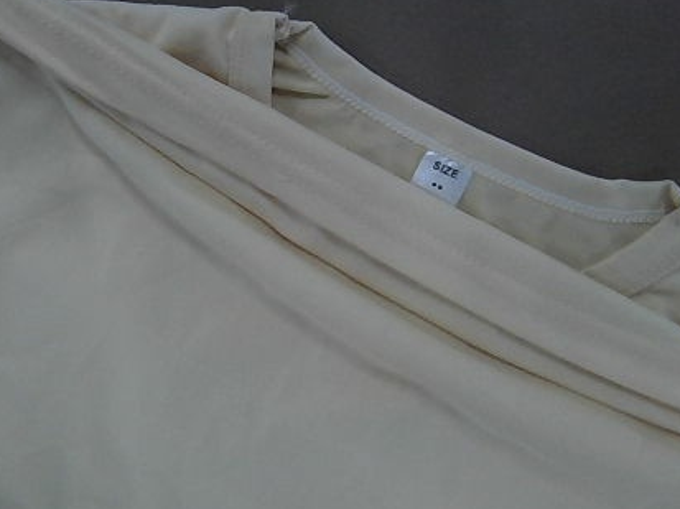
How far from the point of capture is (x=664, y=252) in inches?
11.44

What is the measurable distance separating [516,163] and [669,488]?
0.442ft

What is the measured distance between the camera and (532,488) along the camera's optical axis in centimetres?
31.1

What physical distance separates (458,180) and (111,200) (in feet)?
0.467

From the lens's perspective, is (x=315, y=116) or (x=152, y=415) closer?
(x=315, y=116)

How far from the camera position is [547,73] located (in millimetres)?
297

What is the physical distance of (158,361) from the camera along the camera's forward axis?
0.322 meters

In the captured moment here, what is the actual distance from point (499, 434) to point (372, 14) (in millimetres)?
172

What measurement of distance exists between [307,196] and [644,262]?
5.06 inches

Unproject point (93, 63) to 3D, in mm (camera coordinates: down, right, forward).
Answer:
(-78, -101, 300)

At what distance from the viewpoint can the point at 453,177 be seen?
300 millimetres

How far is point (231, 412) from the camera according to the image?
12.74 inches

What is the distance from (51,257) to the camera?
0.317 metres

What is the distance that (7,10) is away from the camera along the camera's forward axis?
29.8 cm

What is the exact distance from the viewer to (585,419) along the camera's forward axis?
0.985 feet

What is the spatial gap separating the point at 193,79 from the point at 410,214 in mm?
102

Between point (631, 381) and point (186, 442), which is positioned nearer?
point (631, 381)

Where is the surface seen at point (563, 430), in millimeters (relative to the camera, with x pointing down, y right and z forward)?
(67, 85, 301)

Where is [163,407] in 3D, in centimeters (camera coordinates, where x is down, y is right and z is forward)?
(6.5, -7.5, 32.4)

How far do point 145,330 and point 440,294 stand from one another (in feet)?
0.407

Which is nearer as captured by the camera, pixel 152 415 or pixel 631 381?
pixel 631 381
